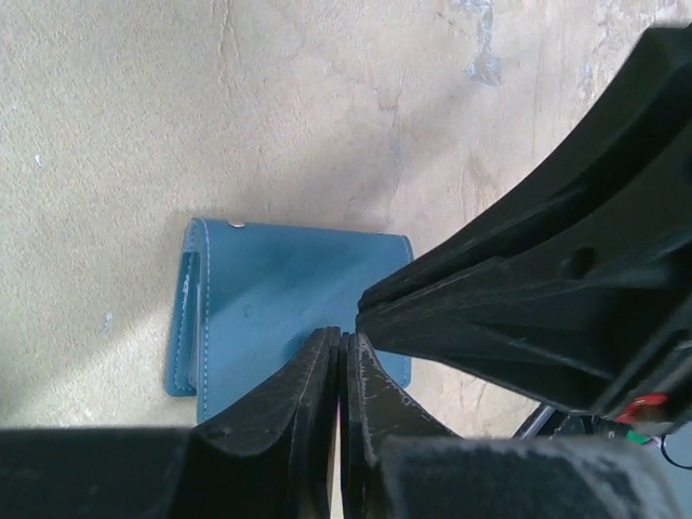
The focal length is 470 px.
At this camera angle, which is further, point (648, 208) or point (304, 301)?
point (304, 301)

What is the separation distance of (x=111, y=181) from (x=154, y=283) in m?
0.04

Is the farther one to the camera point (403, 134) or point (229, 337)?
point (403, 134)

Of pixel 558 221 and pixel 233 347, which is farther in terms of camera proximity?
pixel 233 347

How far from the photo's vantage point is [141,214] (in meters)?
0.17

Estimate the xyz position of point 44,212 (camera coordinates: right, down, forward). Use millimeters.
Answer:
(-99, -16, 156)

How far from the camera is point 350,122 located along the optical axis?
0.719ft

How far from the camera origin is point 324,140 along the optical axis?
0.696 feet

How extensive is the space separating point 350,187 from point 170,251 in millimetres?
88

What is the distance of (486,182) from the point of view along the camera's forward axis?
27.9cm

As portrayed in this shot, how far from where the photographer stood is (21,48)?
147mm

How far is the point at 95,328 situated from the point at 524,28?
28.3 cm

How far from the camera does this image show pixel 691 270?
0.10m

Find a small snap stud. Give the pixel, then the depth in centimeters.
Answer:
[237, 224], 19.4 centimeters

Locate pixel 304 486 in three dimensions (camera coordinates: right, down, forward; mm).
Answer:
(-7, 37, 76)

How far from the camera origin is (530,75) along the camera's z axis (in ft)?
0.95

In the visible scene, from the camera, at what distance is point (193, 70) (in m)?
0.18

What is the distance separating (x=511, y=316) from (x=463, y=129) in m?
0.16
